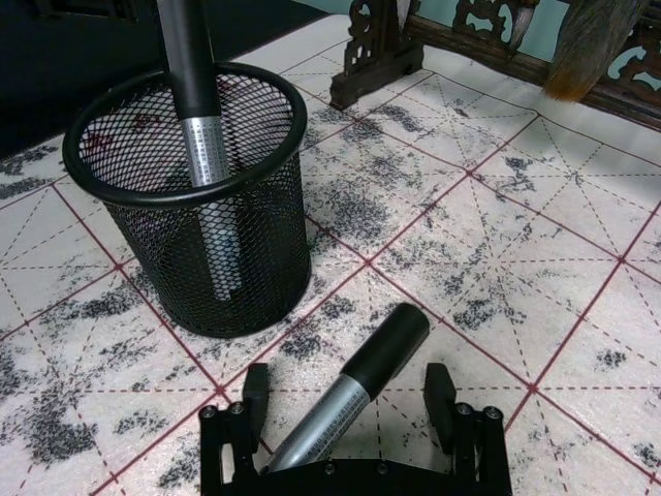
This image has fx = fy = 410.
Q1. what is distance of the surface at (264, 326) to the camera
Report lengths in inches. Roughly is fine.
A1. 8in.

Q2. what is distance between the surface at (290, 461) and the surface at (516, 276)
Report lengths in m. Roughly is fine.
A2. 0.15m.

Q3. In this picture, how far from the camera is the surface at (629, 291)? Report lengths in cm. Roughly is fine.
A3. 21cm.

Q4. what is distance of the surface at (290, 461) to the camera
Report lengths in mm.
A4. 154mm.

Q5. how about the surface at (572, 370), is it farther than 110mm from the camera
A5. Yes.

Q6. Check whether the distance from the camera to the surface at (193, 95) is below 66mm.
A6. No.

